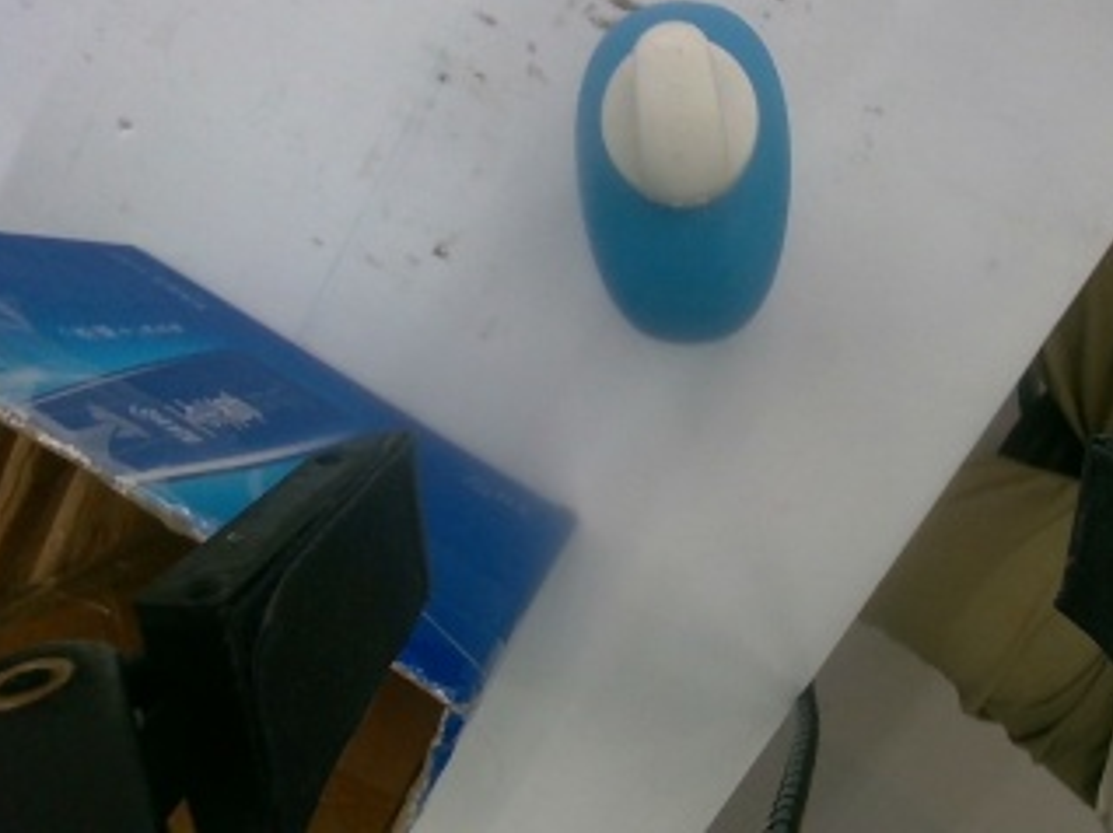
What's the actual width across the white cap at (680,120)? Somewhere near 31 millimeters.
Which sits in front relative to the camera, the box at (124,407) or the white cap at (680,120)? Should be the white cap.
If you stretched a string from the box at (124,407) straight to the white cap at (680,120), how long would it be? That's roughly 191 millimeters.
